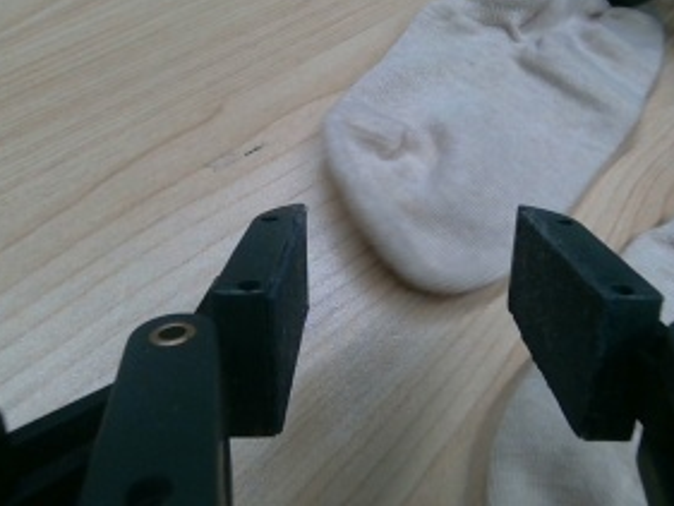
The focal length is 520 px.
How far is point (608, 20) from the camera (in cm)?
19.8
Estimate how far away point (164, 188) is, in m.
0.15
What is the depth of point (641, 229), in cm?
15.1
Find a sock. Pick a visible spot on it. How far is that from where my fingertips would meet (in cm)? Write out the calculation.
Where the fingertips would meet: at (407, 248), depth ≈ 11.2 cm
Sock: at (478, 128), depth ≈ 16.0 cm
Ahead = object depth - fingertip depth = 16.0 - 11.2 = 4.8 cm
Right of the fingertips ≈ 2.7 cm
Down from the fingertips ≈ -3.4 cm
Distance = √(ahead² + right² + down²) = √(4.8² + 2.7² + (-3.4)²) = 6.5 cm
